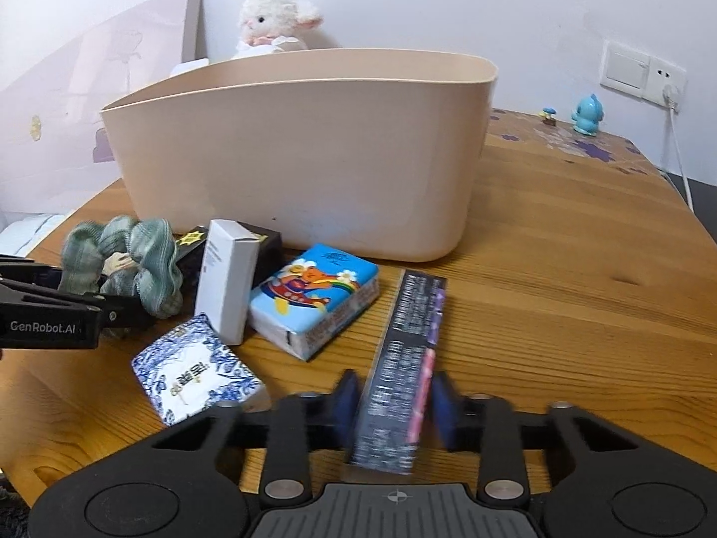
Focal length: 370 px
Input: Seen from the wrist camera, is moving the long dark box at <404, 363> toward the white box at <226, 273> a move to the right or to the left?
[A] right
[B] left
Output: B
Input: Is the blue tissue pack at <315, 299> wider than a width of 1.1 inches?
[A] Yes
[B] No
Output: A
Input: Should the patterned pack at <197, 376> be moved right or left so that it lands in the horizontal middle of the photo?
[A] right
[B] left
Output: A
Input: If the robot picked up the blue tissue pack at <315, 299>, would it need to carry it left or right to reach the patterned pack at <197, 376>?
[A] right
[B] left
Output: B
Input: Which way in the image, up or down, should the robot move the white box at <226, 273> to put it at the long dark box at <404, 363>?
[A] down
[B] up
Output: A
